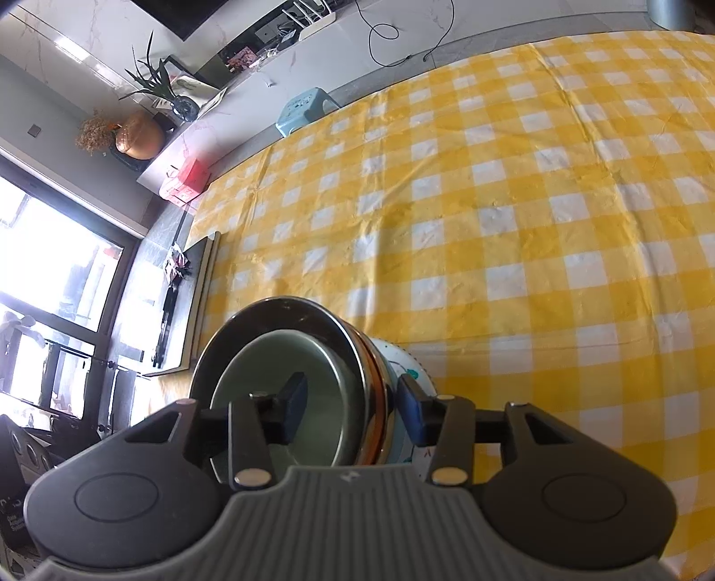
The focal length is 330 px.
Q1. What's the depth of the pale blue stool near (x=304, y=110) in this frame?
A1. 1098mm

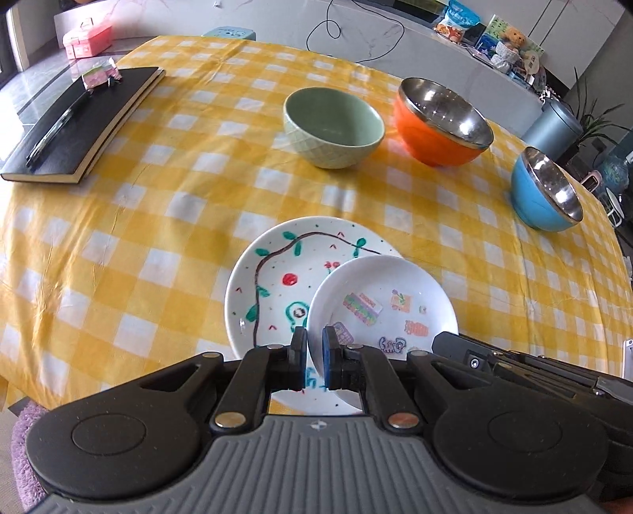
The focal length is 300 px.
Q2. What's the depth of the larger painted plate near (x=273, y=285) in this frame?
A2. 203mm

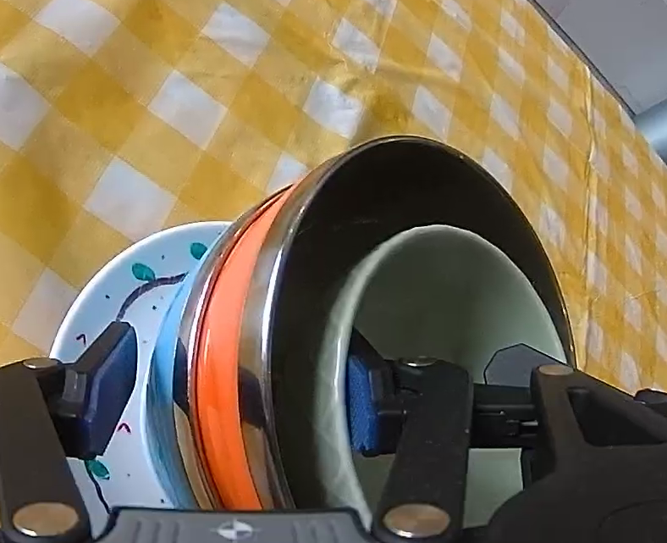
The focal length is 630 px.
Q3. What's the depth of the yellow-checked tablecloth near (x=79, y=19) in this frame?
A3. 236mm

